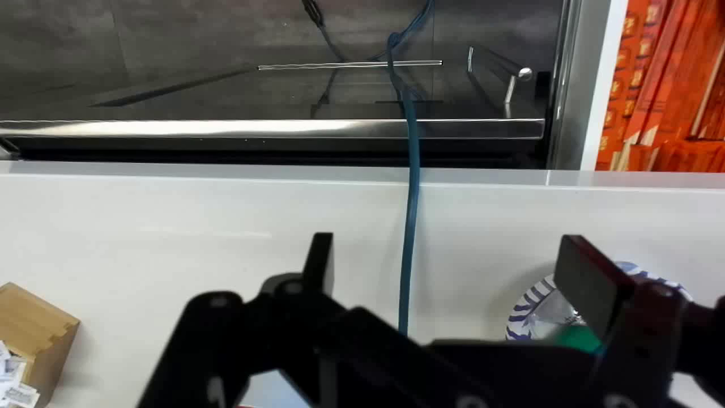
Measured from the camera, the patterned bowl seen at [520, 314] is thirty-seven centimetres away.
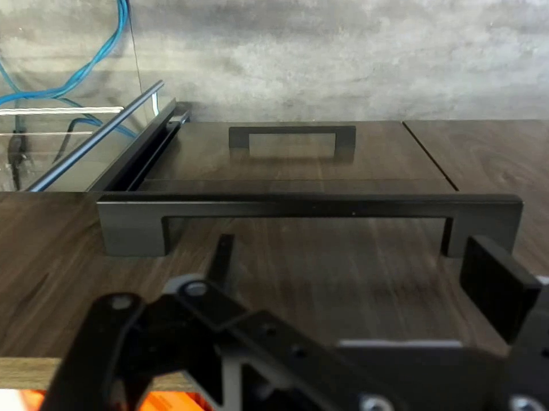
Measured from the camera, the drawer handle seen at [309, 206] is twenty-two centimetres away.
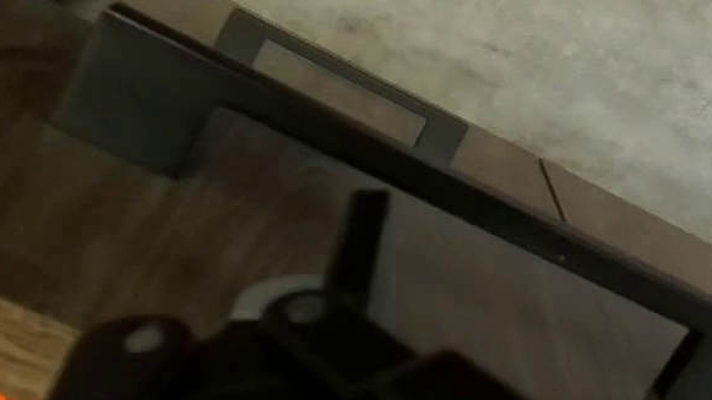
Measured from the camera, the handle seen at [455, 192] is twenty-four centimetres away.
